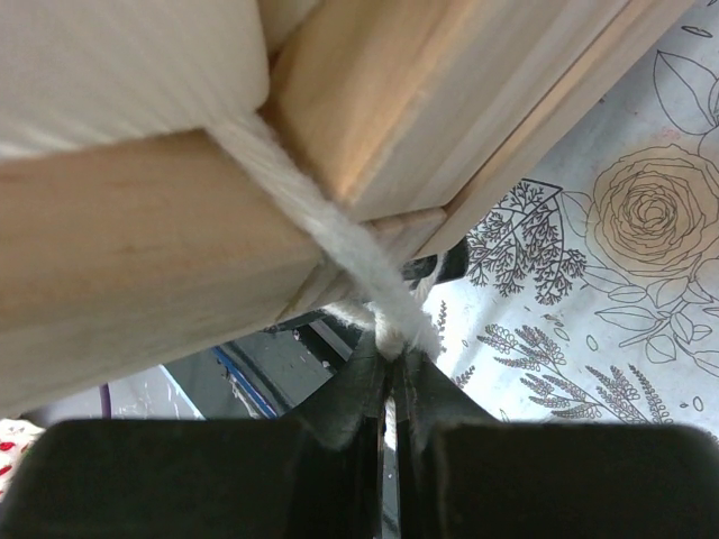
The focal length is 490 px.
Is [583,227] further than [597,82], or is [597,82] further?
[583,227]

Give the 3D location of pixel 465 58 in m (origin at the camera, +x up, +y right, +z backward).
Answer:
(0.017, 0.009, -0.040)

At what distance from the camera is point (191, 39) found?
3.6cm

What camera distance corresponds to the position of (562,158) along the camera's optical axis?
0.492ft

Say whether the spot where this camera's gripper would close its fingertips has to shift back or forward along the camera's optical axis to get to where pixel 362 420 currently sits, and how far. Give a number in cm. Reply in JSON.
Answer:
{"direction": "back", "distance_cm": 7.3}

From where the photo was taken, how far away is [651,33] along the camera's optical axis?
0.190ft

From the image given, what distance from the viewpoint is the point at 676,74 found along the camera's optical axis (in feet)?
0.412

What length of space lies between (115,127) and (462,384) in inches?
6.97

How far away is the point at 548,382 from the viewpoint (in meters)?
0.169

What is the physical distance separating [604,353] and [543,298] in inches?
1.05

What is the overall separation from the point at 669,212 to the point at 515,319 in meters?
0.062

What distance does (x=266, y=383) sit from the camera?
0.286 metres

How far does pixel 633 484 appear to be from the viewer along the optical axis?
2.9 centimetres

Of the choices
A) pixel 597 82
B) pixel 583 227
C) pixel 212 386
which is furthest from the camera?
pixel 212 386

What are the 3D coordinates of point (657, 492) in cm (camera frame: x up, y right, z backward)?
(-1.4, 1.9, -2.9)

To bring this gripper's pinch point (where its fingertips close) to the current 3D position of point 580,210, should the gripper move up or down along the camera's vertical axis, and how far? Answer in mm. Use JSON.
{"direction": "up", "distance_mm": 39}

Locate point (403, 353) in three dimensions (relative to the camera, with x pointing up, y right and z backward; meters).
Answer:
(-0.019, 0.010, -0.108)

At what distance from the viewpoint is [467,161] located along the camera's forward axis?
0.058 m

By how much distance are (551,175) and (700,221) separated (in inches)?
1.77

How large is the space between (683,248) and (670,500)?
0.129m

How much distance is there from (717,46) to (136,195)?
14.5cm

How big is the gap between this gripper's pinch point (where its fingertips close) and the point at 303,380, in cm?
12.6

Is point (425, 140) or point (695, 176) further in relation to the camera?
point (695, 176)

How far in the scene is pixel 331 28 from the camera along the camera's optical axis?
0.042 metres

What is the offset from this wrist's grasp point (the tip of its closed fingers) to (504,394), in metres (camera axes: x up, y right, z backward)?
(-0.028, 0.046, -0.034)

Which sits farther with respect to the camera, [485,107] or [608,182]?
[608,182]

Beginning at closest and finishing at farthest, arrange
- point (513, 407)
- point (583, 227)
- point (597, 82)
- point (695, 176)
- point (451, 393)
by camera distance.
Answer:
point (597, 82), point (451, 393), point (695, 176), point (583, 227), point (513, 407)
